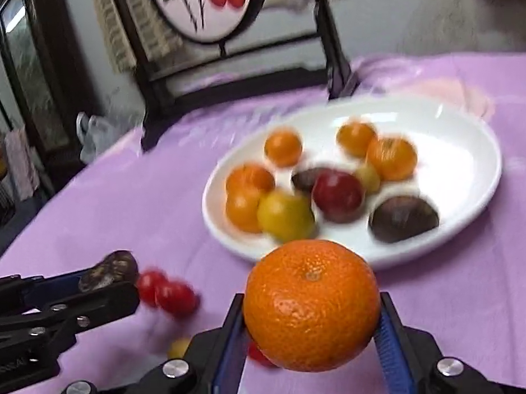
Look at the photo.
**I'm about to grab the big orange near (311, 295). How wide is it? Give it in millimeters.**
43 millimeters

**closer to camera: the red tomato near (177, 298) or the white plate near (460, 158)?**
the red tomato

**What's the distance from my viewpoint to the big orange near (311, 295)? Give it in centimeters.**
9.8 centimeters

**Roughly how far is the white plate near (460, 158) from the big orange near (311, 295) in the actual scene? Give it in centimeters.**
22.9 centimeters

